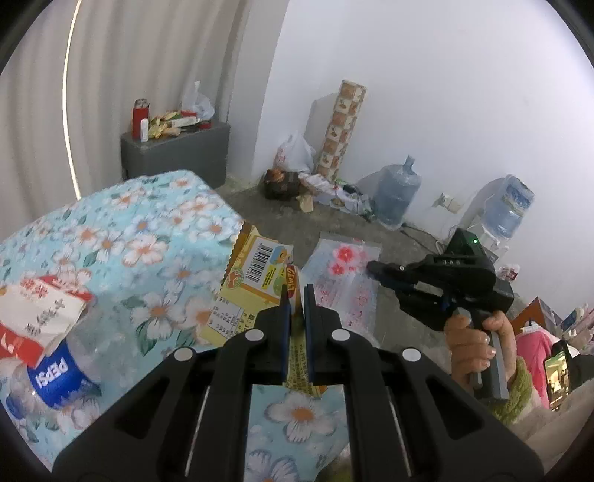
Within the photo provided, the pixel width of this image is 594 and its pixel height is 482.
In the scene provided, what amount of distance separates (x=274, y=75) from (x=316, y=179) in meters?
0.705

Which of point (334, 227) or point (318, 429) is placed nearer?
point (318, 429)

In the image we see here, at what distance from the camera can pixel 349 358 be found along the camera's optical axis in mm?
64

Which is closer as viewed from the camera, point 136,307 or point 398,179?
point 136,307

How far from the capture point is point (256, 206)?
1267mm

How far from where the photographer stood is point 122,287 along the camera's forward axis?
22.7 centimetres

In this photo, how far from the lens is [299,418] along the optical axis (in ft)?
0.573

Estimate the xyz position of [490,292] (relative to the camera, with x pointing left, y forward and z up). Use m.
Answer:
(-0.201, 0.171, -0.059)

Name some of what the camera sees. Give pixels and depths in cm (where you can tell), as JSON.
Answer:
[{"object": "floral-cloth table", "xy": [149, 237], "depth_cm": 30.1}, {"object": "yellow snack wrapper", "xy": [256, 286]}]

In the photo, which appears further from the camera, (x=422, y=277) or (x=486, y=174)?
(x=486, y=174)

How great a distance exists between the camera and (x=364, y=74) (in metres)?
1.201

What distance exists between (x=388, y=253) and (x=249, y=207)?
0.828 metres

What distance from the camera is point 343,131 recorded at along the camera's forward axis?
1.313 meters

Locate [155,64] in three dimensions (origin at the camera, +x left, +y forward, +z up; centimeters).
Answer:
(73.1, 73.7, 87.7)

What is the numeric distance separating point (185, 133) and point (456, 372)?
1185mm

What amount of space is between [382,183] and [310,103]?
0.774 metres

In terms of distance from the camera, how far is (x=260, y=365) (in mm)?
63

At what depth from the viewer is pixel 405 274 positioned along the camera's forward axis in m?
0.228
